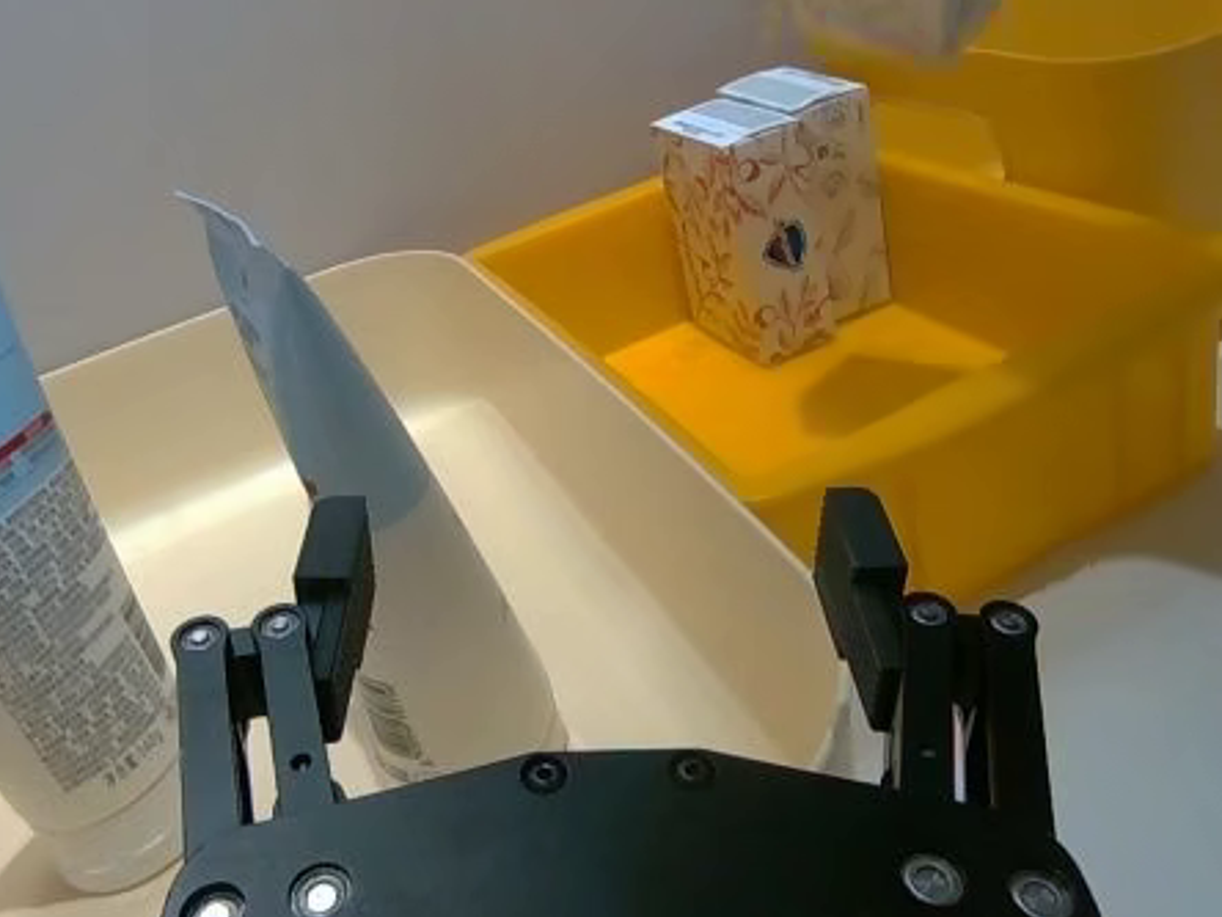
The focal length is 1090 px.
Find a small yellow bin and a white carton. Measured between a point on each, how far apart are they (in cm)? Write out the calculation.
Small yellow bin: at (1030, 389), depth ≈ 27.7 cm
White carton: at (832, 114), depth ≈ 43.0 cm
Difference in the image plane ≈ 10.1 cm
Depth difference = 43.0 - 27.7 = 15.3 cm
Total distance = √(difference in the image plane² + depth difference²) = √(10.1² + 15.3²) = 18.3 cm
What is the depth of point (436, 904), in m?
0.109
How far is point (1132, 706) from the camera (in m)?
0.268
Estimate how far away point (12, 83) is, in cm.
40.9
